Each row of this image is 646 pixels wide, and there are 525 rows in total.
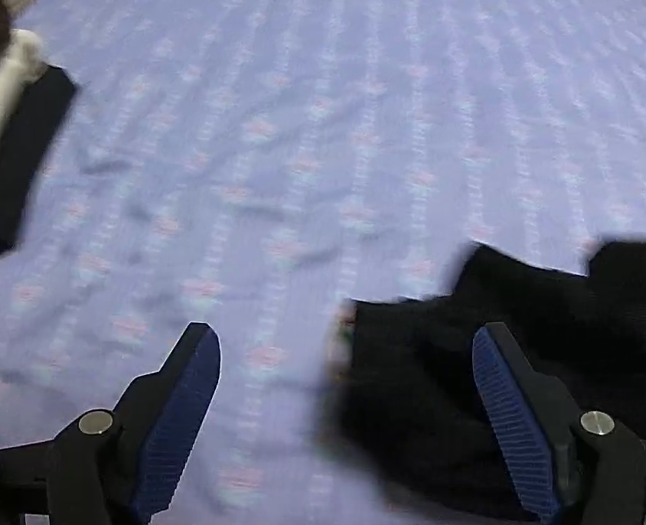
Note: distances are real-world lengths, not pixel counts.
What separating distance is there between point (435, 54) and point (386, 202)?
259 mm

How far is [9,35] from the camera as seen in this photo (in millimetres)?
356

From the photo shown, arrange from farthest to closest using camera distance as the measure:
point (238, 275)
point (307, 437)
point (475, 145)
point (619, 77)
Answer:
point (619, 77), point (475, 145), point (238, 275), point (307, 437)

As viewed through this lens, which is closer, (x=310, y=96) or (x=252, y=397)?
(x=252, y=397)

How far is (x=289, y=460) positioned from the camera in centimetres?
28.3

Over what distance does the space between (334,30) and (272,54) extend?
0.10 meters

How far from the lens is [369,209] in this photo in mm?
391

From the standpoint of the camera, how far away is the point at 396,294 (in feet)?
1.14

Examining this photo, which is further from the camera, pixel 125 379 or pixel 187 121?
pixel 187 121

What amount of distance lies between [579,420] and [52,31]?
770 mm

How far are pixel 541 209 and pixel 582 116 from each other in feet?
0.60

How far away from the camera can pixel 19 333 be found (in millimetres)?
316

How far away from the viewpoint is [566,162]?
1.412 ft

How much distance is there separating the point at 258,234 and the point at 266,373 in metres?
0.12

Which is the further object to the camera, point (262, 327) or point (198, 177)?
point (198, 177)

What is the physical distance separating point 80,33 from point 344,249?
1.712 ft

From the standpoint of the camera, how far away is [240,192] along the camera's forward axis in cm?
39.6

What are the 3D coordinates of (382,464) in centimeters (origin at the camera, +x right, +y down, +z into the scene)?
(3.7, 13.2, 28.3)

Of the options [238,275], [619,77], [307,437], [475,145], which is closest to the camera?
[307,437]

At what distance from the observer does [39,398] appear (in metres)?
0.29

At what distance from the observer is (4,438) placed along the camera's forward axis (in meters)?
0.27

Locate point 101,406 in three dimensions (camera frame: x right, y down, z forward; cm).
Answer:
(-15.5, 10.5, 29.2)

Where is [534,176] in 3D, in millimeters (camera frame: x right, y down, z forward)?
(207, -81, 418)
